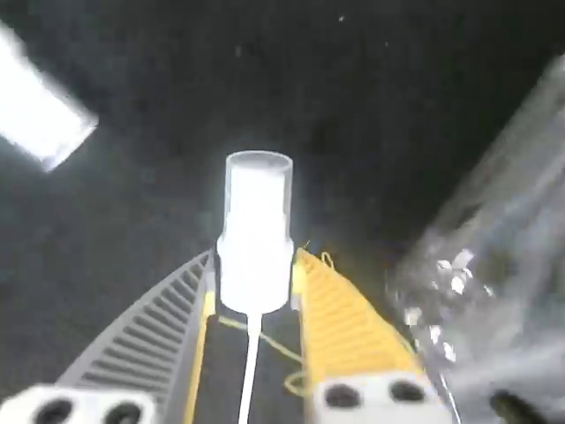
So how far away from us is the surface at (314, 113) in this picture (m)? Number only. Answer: 0.118
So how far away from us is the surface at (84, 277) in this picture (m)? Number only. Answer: 0.145
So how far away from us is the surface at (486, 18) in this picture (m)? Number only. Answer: 0.106
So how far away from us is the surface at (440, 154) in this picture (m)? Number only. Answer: 0.124
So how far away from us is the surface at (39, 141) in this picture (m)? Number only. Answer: 0.118
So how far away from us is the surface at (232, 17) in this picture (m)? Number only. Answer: 0.105
